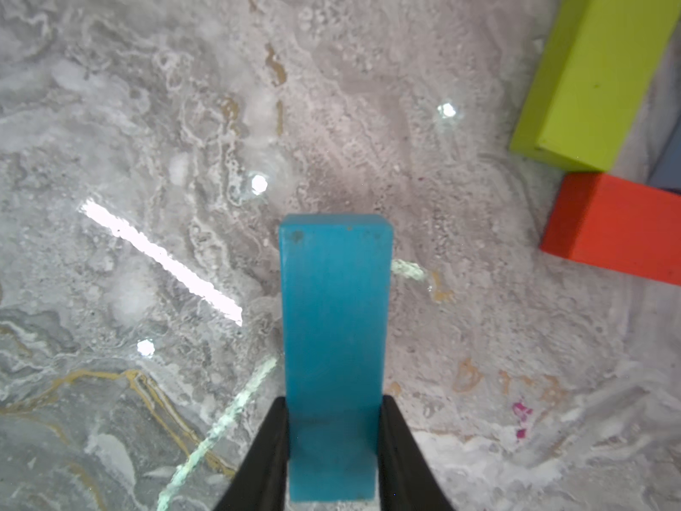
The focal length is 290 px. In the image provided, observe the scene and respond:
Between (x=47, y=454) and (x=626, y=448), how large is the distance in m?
0.270

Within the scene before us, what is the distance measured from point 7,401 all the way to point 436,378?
0.174 metres

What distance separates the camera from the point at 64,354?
10.6 cm

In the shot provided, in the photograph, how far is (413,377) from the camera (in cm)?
12.8

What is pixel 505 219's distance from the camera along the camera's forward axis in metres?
0.116

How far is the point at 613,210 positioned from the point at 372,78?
9.4cm

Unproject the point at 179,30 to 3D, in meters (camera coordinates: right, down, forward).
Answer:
(-0.051, -0.066, 0.087)

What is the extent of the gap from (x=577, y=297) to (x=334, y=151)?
120mm

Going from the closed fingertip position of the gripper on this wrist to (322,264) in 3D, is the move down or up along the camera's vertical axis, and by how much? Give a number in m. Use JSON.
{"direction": "up", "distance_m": 0.047}

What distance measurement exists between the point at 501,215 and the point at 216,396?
134 mm

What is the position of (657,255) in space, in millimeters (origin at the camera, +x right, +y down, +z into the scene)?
(117, 0, 110)

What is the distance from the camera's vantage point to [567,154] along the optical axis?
0.317 feet

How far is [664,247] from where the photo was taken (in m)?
0.110

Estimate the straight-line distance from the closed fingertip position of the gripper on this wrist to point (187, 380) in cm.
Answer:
6.3

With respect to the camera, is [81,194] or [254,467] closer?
[254,467]

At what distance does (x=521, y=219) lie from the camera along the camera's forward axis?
0.117m

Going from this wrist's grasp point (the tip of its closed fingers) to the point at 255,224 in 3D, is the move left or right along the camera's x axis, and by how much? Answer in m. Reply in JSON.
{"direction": "left", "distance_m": 0.028}

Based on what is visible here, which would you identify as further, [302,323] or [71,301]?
[71,301]

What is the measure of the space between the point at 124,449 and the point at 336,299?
0.391ft

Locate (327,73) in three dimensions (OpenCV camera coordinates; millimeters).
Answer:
(-5, -57, 95)

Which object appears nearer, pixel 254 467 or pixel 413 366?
pixel 254 467

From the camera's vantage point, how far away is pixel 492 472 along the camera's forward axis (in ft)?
0.481

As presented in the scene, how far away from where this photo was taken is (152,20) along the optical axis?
0.280ft

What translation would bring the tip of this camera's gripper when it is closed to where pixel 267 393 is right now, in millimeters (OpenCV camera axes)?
(-28, 5, 25)

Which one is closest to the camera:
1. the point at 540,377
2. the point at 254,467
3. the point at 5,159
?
the point at 254,467

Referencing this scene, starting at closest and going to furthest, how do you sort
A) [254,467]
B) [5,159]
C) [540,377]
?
[254,467]
[5,159]
[540,377]

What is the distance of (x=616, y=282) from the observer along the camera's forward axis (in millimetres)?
129
